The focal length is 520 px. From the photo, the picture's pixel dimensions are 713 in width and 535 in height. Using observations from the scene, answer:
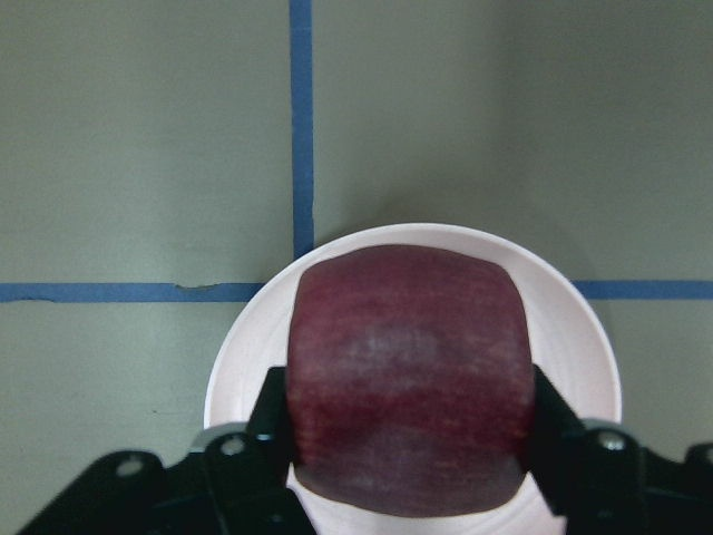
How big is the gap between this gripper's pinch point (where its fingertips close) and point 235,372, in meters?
0.11

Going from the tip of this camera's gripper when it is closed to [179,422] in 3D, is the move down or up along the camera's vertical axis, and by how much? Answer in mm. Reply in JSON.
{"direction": "down", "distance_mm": 44}

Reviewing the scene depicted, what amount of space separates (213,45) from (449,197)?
0.419 ft

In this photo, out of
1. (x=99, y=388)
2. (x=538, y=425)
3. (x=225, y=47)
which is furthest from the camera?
(x=99, y=388)

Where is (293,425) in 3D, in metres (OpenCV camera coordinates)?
(-0.017, 0.039, 0.127)

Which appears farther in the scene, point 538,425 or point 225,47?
point 225,47

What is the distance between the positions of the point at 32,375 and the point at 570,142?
290mm

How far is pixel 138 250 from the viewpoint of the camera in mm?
252

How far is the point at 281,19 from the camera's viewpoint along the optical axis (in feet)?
0.76

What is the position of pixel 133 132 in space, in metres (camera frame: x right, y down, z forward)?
(-0.107, -0.061, 0.239)

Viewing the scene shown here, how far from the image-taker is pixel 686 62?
0.784 feet

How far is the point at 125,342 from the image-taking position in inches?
10.30

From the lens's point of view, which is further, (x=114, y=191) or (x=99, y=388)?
(x=99, y=388)

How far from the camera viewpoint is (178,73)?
234mm

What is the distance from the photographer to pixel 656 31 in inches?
9.27

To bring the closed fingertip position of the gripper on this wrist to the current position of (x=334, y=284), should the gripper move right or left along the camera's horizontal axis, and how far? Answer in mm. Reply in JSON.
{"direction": "left", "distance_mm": 19}

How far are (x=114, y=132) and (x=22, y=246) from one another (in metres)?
0.07

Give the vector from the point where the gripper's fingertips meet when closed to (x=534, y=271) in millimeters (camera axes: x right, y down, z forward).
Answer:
(64, -36, 73)

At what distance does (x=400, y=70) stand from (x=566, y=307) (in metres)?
0.13

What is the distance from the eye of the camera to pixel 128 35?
230 millimetres

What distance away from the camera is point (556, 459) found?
0.12 meters

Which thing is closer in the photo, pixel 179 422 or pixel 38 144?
pixel 38 144

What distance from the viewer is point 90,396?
10.52 inches

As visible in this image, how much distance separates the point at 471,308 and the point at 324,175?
0.447ft

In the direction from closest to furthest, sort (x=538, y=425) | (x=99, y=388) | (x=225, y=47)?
(x=538, y=425)
(x=225, y=47)
(x=99, y=388)

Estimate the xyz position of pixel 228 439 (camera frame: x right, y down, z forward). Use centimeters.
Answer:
(-2.9, 3.7, 11.0)

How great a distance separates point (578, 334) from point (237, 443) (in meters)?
0.18
